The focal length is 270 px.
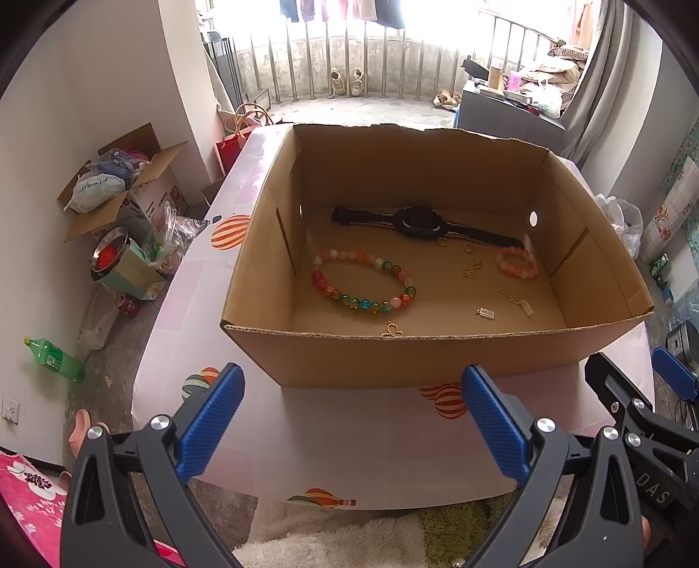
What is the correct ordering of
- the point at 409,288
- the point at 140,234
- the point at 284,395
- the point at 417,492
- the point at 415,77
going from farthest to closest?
the point at 415,77 → the point at 140,234 → the point at 409,288 → the point at 284,395 → the point at 417,492

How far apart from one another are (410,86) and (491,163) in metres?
2.11

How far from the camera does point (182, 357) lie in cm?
17.0

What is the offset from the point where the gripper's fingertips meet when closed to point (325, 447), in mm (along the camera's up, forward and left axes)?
(-56, 10, 15)

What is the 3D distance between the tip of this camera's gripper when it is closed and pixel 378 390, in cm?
4.1

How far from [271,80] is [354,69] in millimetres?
632

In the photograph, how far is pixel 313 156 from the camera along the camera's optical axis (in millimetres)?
200

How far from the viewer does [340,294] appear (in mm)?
189

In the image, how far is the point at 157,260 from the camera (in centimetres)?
62.8

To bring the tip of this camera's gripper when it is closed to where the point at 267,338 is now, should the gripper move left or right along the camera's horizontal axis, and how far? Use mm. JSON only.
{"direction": "left", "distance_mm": 29}

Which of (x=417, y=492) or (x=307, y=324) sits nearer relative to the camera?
(x=417, y=492)

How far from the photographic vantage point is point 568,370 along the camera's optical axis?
5.99 inches

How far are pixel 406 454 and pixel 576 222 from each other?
21.5cm

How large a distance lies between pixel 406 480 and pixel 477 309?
0.13 meters

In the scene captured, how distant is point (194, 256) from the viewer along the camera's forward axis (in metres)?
0.23

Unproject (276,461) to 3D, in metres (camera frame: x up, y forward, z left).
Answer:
(-0.100, 0.135, 0.044)

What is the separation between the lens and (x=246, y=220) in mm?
253

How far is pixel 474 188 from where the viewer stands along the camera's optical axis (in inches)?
8.63

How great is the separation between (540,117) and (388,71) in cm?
127.0

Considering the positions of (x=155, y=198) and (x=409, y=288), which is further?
(x=155, y=198)

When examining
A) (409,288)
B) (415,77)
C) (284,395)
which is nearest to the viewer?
(284,395)

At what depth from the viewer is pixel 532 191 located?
0.693 feet

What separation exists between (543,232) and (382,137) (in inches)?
6.75

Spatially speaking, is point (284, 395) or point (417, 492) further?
point (284, 395)

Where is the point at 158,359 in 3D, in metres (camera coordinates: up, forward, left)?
(-0.052, 0.168, 0.151)

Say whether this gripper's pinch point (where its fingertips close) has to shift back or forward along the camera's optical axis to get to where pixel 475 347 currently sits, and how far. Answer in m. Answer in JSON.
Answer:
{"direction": "back", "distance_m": 0.035}

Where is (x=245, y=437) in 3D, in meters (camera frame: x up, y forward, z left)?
(-0.090, 0.142, 0.066)
